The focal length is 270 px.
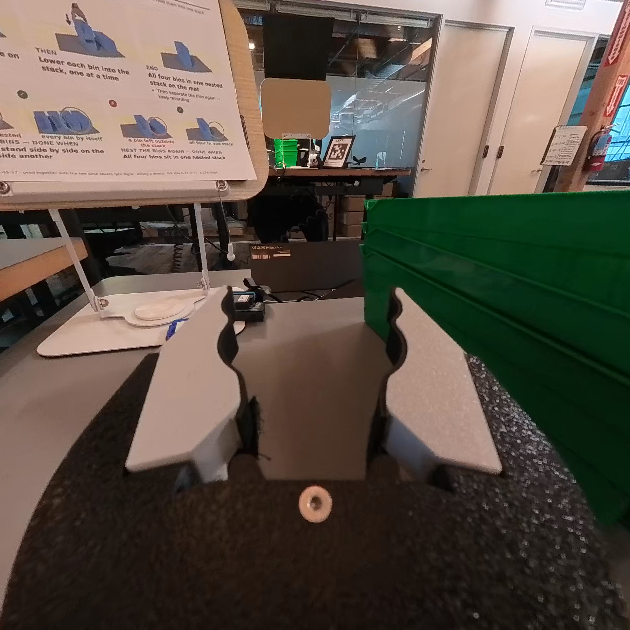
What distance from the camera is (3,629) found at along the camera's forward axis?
0.039 m

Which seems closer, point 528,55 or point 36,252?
point 36,252

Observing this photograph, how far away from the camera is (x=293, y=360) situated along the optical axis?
0.967ft

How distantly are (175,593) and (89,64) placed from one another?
415 millimetres

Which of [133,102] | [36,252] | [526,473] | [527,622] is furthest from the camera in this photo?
[36,252]

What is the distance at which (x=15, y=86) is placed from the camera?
0.792ft

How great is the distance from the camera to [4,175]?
0.784 ft

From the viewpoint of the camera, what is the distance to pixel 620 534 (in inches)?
6.17

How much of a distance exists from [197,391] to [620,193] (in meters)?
0.175

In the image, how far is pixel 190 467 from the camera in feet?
0.199

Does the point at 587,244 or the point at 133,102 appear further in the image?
the point at 133,102

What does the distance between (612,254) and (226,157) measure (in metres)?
0.359

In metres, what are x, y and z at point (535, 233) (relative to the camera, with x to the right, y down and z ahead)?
(0.115, -0.042, 0.145)

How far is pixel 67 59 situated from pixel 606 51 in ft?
13.923

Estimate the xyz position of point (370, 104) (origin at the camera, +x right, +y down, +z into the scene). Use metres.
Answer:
(0.679, -2.599, 3.397)

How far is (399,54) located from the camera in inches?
128.11

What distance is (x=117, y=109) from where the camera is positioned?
0.280 metres

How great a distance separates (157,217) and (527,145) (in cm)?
505.5

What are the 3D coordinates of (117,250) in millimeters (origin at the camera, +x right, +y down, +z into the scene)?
(-2087, -670, 2866)

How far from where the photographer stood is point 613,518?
13.3 cm

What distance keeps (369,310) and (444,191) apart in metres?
4.570

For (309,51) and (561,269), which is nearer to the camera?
(561,269)

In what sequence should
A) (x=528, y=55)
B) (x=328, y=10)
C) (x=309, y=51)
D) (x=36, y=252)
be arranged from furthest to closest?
(x=528, y=55), (x=328, y=10), (x=309, y=51), (x=36, y=252)
